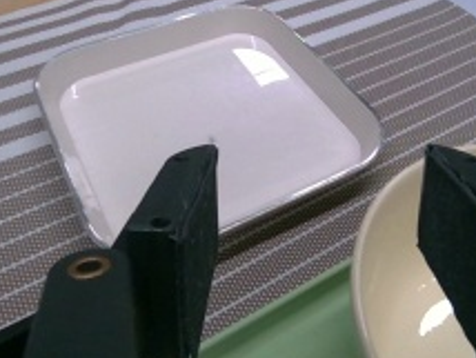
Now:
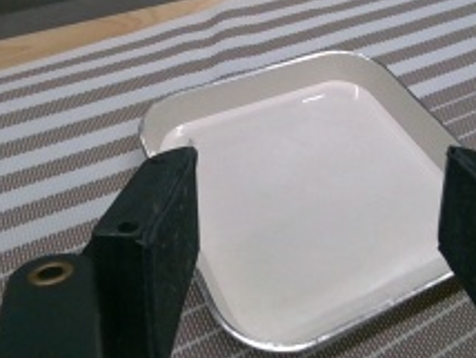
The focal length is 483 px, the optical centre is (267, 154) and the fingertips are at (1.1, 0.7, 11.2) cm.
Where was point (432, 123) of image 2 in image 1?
[324, 68]
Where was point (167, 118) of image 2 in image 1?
[65, 74]
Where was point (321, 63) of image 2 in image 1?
[220, 18]
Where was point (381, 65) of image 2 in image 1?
[281, 18]
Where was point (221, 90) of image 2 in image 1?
[116, 45]
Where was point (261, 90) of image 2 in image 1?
[158, 44]
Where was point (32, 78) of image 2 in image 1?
out of view
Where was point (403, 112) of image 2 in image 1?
[298, 59]
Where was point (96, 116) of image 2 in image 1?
[2, 76]
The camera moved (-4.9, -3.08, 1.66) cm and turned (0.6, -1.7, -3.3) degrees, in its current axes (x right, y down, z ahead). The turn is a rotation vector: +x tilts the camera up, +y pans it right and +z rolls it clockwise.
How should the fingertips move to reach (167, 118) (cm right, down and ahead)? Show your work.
Match in image 1: (65, 74)
Lens distortion: small
With the camera's turn undone = (65, 74) rotated by (-0.6, 1.7, 3.3) degrees = (87, 69)
Shift in x = 87 - 167 = -80 px
Pixels from centre = 87 - 267 = -180 px
Depth = (focal length * move right - pixels from centre * move ahead) / shift = (483 * (-4.9) - (-180) * 1.66) / (-80) = (-2366.7 - (-298.8)) / (-80) = -2067.9 / (-80) = 25.8 cm
Right of the camera = (x - centre x) * depth / focal length = (167 - 267) * 25.8 / 483 = -5.3 cm
Down from the camera = (y - centre y) * depth / focal length = (118 - 154) * 25.8 / 483 = -1.9 cm
Offset = (right, down, depth) - fingertips = (-5.3, -1.9, 25.8) - (1.1, 0.7, 11.2) = (-6.4, -2.6, 14.6) cm
Between the fingers? no
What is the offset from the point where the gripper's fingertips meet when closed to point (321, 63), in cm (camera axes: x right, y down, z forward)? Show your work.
Match in image 1: (220, 18)
Lens distortion: small
With the camera's turn undone = (220, 18) rotated by (-0.6, 1.7, 3.3) degrees = (242, 22)
Shift in x = 242 - 321 = -79 px
Pixels from centre = 242 - 267 = -25 px
Depth = (focal length * move right - pixels from centre * move ahead) / shift = (483 * (-4.9) - (-25) * 1.66) / (-79) = (-2366.7 - (-41.5)) / (-79) = -2325.2 / (-79) = 29.4 cm
Right of the camera = (x - centre x) * depth / focal length = (321 - 267) * 29.4 / 483 = 3.3 cm
Down from the camera = (y - centre y) * depth / focal length = (63 - 154) * 29.4 / 483 = -5.5 cm
Offset = (right, down, depth) - fingertips = (3.3, -5.5, 29.4) - (1.1, 0.7, 11.2) = (2.2, -6.2, 18.2) cm
Between the fingers? no
